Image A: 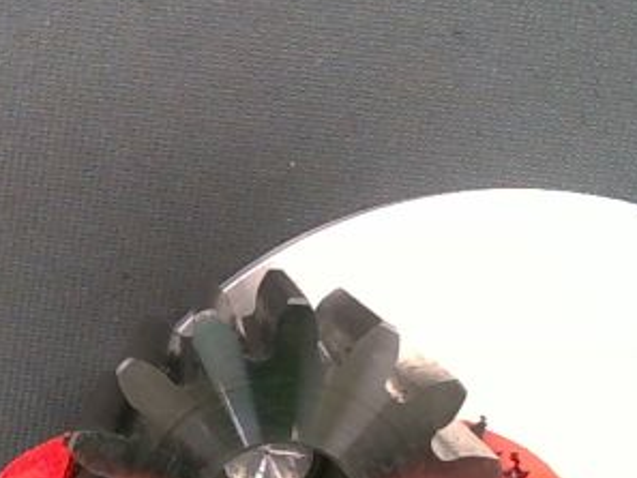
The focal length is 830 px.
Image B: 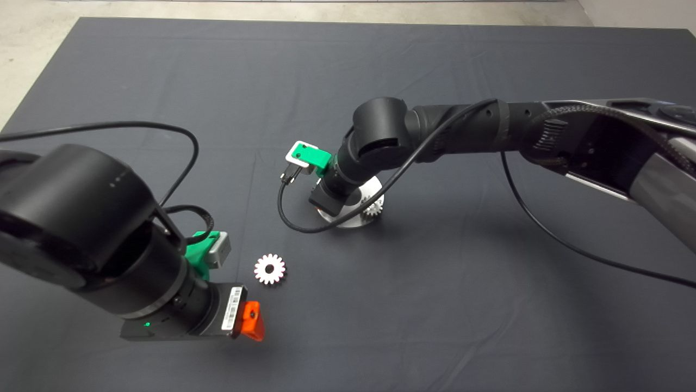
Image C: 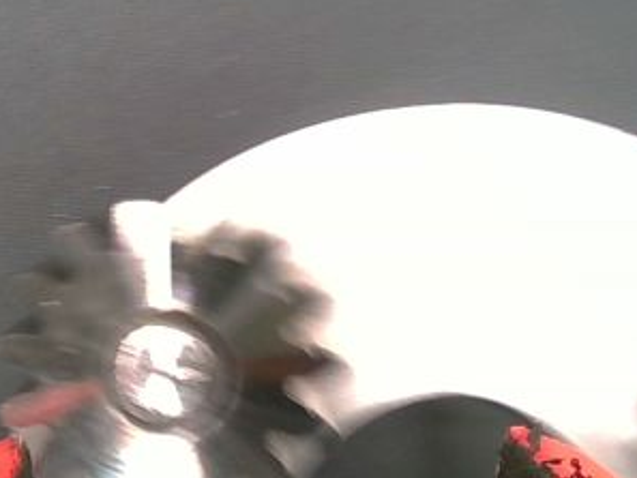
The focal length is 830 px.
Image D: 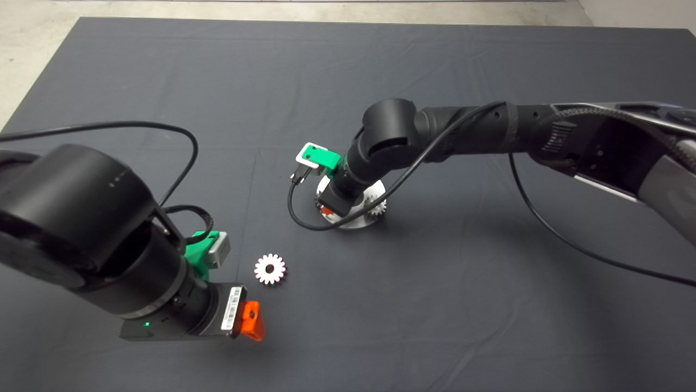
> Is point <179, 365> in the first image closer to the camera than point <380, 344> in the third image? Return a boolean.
True
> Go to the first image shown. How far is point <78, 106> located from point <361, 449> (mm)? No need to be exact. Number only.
75
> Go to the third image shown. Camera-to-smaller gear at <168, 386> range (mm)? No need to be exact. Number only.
103
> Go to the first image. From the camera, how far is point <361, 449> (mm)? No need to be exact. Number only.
75
